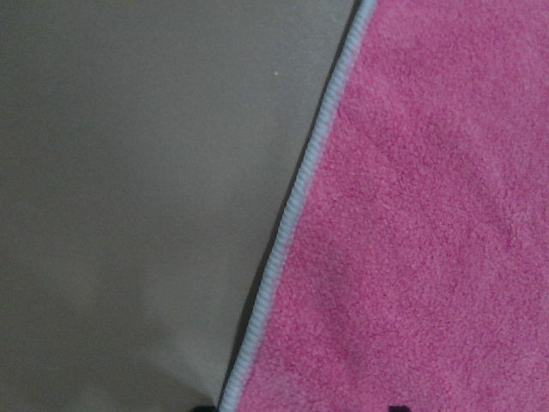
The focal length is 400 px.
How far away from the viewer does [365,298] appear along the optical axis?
0.158 metres

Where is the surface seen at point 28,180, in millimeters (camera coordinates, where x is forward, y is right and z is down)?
(119, -73, -8)

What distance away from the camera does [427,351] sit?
0.169 m

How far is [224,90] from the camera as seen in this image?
137 mm

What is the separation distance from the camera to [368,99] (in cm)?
15.6

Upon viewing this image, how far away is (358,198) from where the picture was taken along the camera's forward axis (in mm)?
156

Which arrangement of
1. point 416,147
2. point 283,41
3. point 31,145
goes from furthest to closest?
point 416,147 → point 283,41 → point 31,145

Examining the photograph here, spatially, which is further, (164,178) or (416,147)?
(416,147)

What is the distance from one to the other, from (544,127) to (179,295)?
0.598 ft

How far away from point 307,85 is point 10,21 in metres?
0.095

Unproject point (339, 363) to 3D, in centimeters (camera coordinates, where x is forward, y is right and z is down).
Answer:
(15.5, 2.5, 6.1)

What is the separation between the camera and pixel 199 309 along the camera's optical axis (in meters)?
0.139

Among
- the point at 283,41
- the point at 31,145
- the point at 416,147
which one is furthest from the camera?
the point at 416,147

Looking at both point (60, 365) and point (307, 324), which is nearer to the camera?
point (60, 365)

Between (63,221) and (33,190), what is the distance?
13 millimetres

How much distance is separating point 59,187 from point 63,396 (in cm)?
6.6

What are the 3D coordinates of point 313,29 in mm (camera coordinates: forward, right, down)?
(147, 14, -66)

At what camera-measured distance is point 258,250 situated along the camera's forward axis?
14.5 cm

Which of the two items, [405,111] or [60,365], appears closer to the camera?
[60,365]

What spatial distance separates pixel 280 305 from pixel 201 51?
0.306 feet

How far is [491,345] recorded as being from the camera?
182mm

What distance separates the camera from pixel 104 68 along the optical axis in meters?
0.124

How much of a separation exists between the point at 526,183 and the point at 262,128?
130 millimetres
